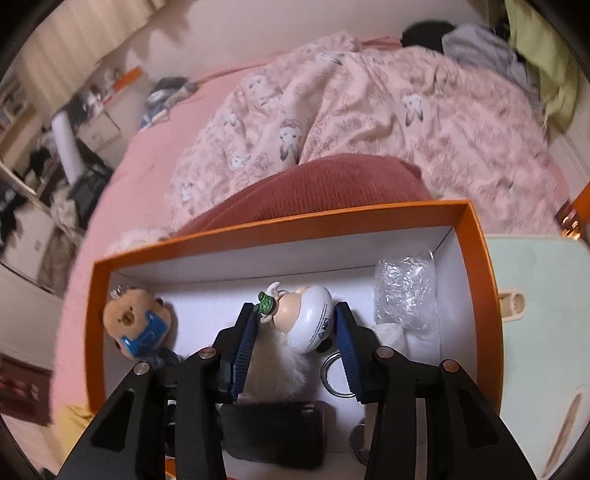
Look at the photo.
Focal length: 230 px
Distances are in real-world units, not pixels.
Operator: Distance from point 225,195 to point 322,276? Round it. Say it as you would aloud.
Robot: thirty-eight centimetres
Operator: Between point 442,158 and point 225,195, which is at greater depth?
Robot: point 225,195
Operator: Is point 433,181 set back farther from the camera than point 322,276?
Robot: yes
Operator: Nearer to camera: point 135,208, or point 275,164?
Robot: point 275,164
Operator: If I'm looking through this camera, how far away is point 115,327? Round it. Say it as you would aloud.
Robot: twelve centimetres
